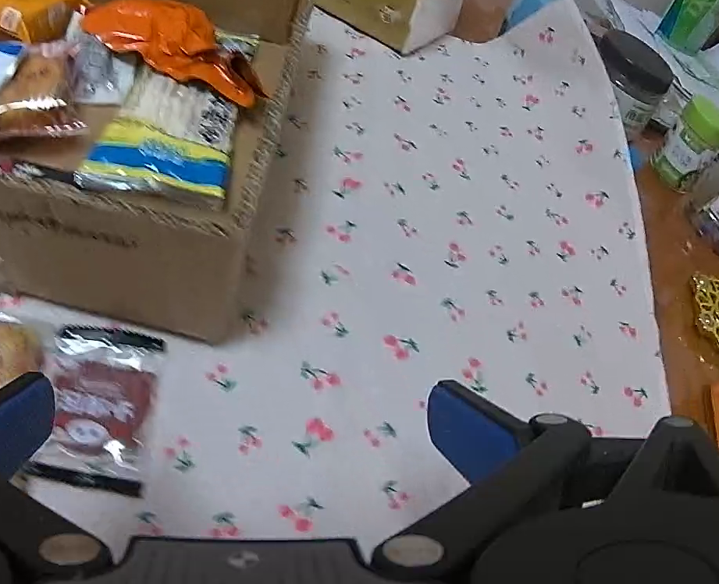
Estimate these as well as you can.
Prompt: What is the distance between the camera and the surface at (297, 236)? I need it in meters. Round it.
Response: 0.30 meters

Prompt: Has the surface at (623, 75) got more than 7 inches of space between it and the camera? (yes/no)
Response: yes

